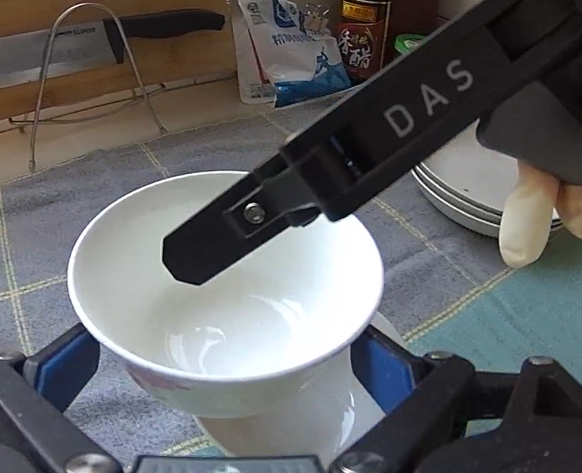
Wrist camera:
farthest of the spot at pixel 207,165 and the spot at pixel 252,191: the spot at pixel 207,165
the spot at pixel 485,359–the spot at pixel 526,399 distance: 22.3 cm
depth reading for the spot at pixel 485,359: 28.2 cm
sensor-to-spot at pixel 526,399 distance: 8.0 cm
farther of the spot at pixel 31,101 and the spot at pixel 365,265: the spot at pixel 31,101
